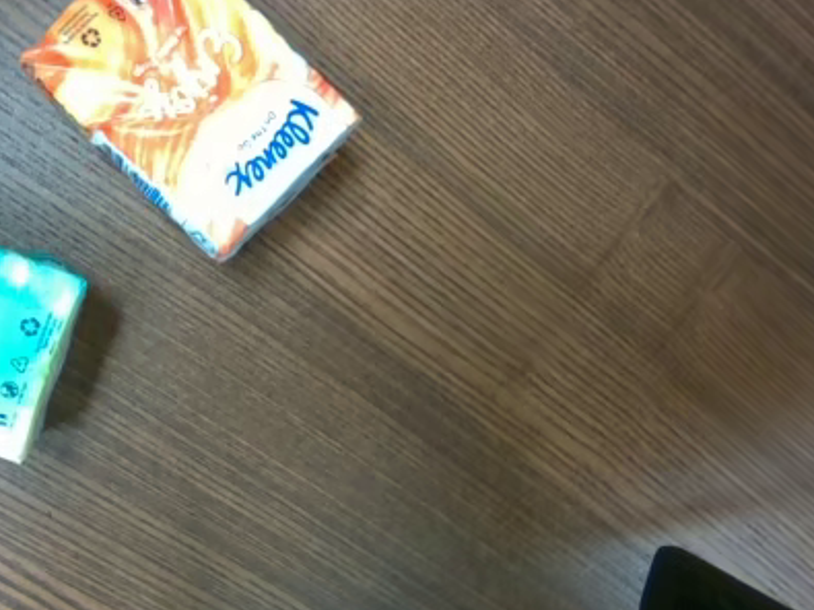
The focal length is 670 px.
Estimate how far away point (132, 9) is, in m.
0.16
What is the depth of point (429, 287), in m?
0.21
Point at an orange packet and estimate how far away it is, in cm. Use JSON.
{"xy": [165, 62], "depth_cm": 16.6}
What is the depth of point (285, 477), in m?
0.21
